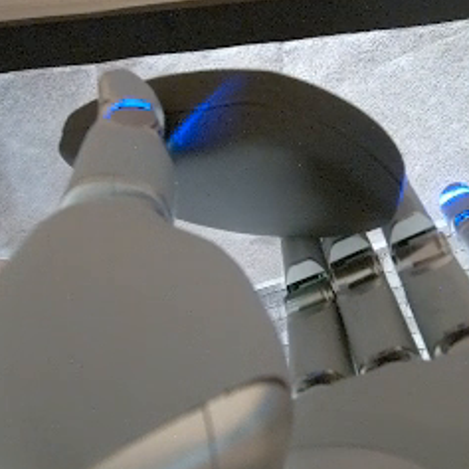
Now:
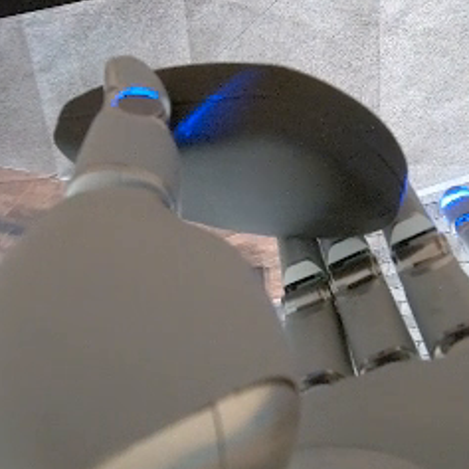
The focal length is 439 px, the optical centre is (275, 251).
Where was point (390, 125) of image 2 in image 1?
hidden
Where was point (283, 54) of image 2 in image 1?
hidden
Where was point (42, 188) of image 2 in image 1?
out of view
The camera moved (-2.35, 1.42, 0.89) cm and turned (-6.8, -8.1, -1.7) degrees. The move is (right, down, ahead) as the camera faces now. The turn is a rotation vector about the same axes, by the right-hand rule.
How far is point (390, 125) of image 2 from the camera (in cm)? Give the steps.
In image 1: hidden, so can't triangulate
Depth by eye ≈ 45.9 cm
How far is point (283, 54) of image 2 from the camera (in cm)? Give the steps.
In image 1: hidden, so can't triangulate
Depth by eye ≈ 47.3 cm
